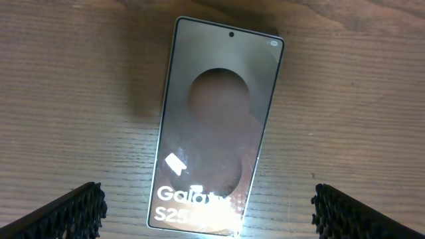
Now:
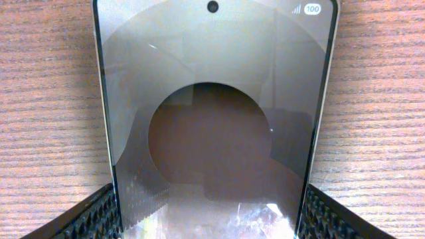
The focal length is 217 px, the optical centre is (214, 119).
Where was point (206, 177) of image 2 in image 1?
[212, 120]
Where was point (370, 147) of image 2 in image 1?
[297, 116]
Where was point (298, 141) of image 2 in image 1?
[261, 105]
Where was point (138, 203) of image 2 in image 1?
[172, 132]
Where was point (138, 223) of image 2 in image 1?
[169, 145]
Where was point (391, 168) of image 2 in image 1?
[307, 129]
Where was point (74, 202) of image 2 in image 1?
[127, 133]
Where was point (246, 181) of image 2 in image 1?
[232, 125]
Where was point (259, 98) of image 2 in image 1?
[244, 80]
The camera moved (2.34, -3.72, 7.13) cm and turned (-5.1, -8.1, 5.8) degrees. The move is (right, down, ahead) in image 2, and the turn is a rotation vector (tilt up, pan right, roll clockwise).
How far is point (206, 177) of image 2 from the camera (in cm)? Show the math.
In image 1: (212, 120)
Lens distortion: small
With the camera's turn undone = (212, 120) rotated by (5.1, 8.1, -5.8) degrees = (242, 99)
Disparity in y = 99 - 177 = -78 px
Pixels from centre = 99 - 119 = -20 px
Depth = (focal length * move down - pixels from centre * move ahead) / disparity = (217 * (-3.72) - (-20) * 7.13) / (-78) = (-807.24 - (-142.6)) / (-78) = -664.64 / (-78) = 8.5 cm
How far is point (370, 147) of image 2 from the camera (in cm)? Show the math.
In image 1: (297, 116)
Lens distortion: small
With the camera's turn undone = (297, 116) rotated by (5.1, 8.1, -5.8) degrees = (333, 85)
Disparity in y = 85 - 147 = -62 px
Pixels from centre = 85 - 119 = -34 px
Depth = (focal length * move down - pixels from centre * move ahead) / disparity = (217 * (-3.72) - (-34) * 7.13) / (-62) = (-807.24 - (-242.42)) / (-62) = -564.82 / (-62) = 9.1 cm
